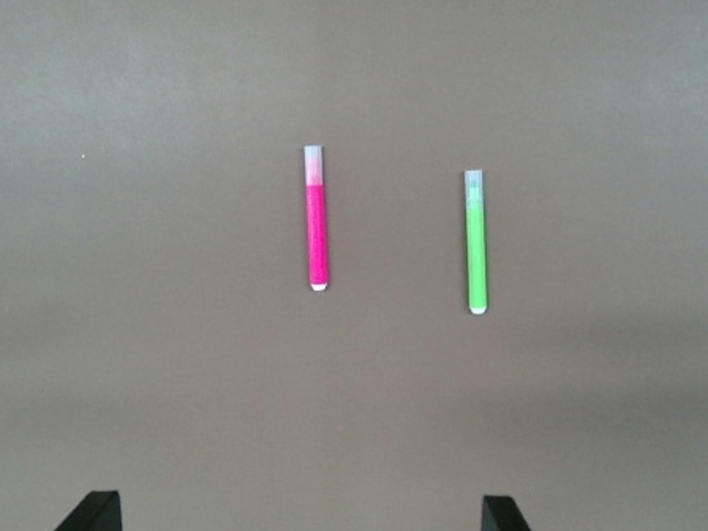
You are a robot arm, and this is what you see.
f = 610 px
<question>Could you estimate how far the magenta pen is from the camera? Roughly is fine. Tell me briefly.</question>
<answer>The magenta pen sits 57 centimeters from the camera.</answer>
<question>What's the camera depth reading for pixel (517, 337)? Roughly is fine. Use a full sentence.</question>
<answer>The distance between the camera and pixel (517, 337) comes out to 58 centimeters.</answer>
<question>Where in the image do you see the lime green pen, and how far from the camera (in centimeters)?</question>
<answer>(473, 244), 57 centimeters</answer>
